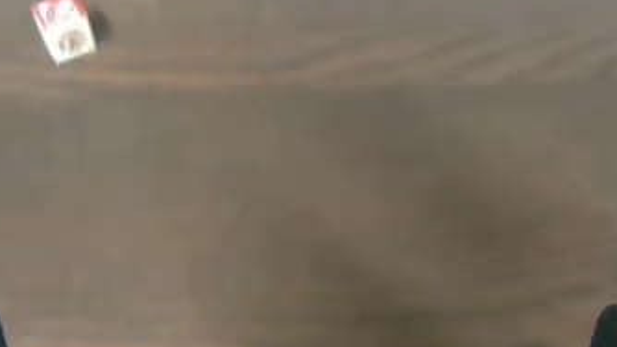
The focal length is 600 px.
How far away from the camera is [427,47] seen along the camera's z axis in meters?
0.43

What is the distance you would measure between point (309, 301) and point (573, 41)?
0.945ft

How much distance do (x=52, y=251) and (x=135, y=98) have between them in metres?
0.12

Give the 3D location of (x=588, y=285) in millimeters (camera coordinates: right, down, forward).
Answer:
(152, 60, 335)

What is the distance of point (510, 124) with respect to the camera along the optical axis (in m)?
0.40

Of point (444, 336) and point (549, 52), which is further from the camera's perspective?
point (549, 52)

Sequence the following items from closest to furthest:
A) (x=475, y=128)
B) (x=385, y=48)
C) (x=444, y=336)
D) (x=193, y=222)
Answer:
(x=444, y=336) < (x=193, y=222) < (x=475, y=128) < (x=385, y=48)

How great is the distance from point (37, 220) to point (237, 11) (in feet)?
0.68

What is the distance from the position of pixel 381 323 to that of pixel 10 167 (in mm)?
234

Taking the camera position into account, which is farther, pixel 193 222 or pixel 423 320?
pixel 193 222

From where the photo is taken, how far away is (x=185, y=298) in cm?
31.5

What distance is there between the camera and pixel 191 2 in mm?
447

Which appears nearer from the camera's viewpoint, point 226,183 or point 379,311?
point 379,311

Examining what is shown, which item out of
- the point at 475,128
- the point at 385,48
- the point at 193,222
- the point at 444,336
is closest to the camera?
the point at 444,336

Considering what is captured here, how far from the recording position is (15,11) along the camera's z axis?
16.91 inches

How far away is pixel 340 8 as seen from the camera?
0.45 metres

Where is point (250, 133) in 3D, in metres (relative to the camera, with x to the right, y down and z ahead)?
(-0.037, -0.026, 0.379)

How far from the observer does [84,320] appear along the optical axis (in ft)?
1.00

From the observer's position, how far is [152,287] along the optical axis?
1.042 ft

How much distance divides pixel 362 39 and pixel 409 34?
0.04 metres

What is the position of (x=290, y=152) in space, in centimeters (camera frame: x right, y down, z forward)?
(-1.1, -1.4, 37.3)

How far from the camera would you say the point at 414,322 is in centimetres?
31.7

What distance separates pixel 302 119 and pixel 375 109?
0.05 metres
